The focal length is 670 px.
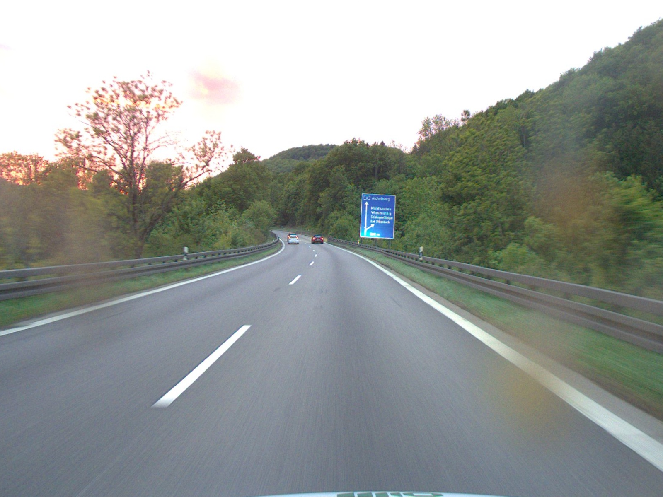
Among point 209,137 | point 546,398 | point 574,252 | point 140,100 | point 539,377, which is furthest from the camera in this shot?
point 209,137

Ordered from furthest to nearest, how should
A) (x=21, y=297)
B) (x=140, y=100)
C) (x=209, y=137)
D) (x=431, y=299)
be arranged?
(x=209, y=137) → (x=140, y=100) → (x=431, y=299) → (x=21, y=297)

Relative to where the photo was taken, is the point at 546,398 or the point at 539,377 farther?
the point at 539,377

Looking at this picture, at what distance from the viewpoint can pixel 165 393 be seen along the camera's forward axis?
6.96m

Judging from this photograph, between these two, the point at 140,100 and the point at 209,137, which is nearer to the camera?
the point at 140,100

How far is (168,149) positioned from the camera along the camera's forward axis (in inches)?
2001

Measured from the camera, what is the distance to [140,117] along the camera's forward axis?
48464 mm

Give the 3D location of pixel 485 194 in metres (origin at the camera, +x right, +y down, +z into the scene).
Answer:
(9.65, -3.21, 41.63)

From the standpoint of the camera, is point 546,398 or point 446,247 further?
point 446,247

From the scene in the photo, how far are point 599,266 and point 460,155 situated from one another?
2926cm

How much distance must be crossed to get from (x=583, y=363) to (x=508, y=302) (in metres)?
5.60

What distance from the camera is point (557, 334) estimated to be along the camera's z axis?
30.8ft

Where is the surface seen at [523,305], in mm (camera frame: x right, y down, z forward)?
(3918, 1114, 13502)

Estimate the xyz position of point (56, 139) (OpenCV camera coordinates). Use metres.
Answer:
(-20.19, -7.65, 49.84)

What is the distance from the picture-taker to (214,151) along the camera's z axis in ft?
167

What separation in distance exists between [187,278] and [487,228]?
66.4ft

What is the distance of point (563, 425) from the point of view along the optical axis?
18.8ft

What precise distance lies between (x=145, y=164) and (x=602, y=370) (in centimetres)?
4596

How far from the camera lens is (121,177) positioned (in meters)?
50.5

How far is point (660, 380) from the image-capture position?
6.27 metres

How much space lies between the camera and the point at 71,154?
163 ft

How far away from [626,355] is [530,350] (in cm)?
248

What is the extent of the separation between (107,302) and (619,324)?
13113 mm
